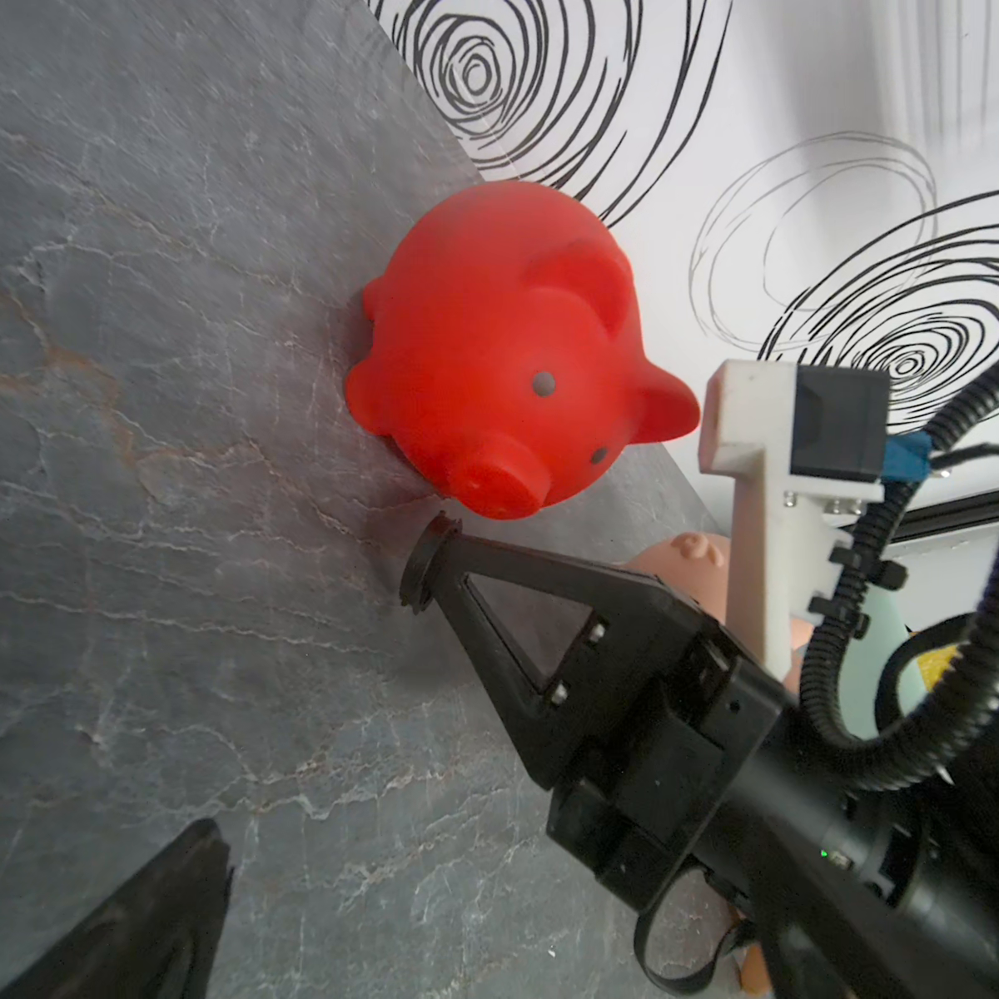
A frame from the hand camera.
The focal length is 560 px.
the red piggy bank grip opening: 108mm
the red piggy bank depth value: 169mm
